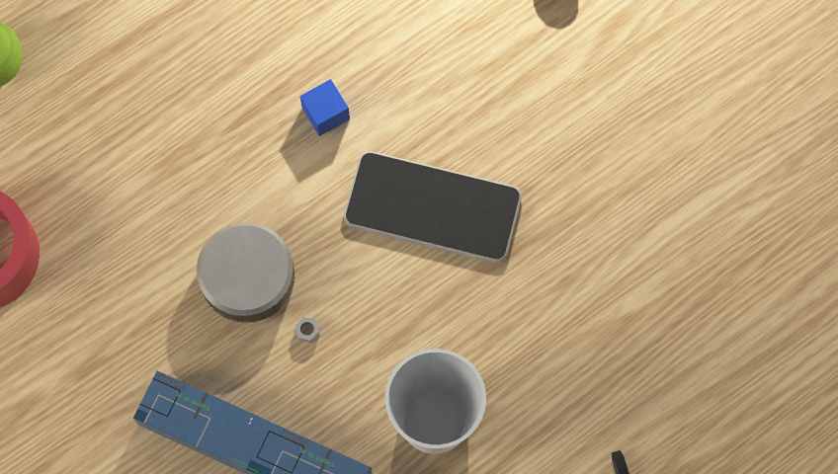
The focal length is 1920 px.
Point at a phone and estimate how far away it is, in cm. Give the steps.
Location: (433, 206)
Edge pixels: (351, 187), (513, 226)
Apparent size = sqrt((513 - 351)**2 + (226 - 187)**2) = 167 px
Real size ~ 15.1 cm
Distance = focal length * real size / apparent size = 1920 * 15.1 / 167 = 173.6 cm
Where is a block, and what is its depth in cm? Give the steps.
Location: (324, 108)
Edge pixels: (314, 88), (335, 126)
Apparent size = sqrt((335 - 314)**2 + (126 - 88)**2) = 43 px
Real size ~ 3.9 cm
Distance = focal length * real size / apparent size = 1920 * 3.9 / 43 = 174.1 cm
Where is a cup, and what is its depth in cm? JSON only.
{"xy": [435, 400], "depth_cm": 168.2}
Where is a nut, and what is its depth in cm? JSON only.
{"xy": [301, 325], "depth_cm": 169.7}
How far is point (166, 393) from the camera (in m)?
1.650
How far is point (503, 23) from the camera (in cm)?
178.4
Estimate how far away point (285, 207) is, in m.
1.734
